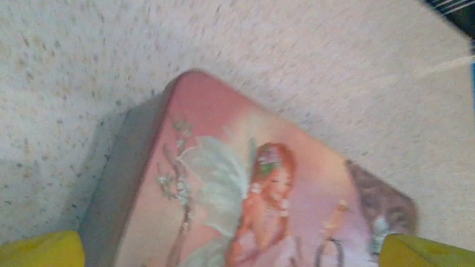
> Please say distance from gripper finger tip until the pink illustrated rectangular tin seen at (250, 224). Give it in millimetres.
69 mm
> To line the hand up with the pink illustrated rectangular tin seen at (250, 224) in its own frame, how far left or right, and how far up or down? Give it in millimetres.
right by 10 mm, down by 41 mm
